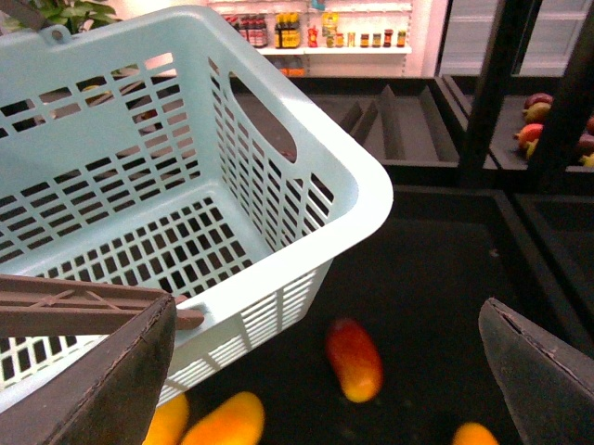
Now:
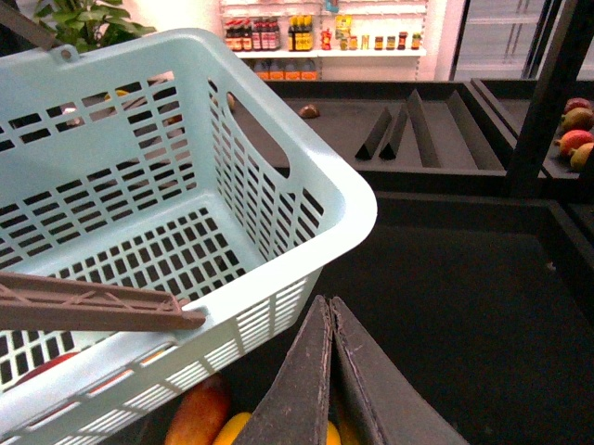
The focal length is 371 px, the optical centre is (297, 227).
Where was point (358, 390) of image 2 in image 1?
on the gripper
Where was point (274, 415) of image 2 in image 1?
on the gripper
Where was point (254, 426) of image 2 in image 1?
on the gripper
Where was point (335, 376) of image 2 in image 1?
on the gripper
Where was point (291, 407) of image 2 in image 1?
on the gripper
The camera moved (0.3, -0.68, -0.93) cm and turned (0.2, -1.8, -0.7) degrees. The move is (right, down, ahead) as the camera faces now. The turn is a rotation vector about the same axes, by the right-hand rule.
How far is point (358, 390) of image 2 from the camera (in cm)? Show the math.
In image 1: it moves with the camera, so can't triangulate
Depth by eye ≈ 6.9 cm
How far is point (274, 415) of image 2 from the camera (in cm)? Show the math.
In image 1: it moves with the camera, so can't triangulate
Depth by eye ≈ 6.1 cm
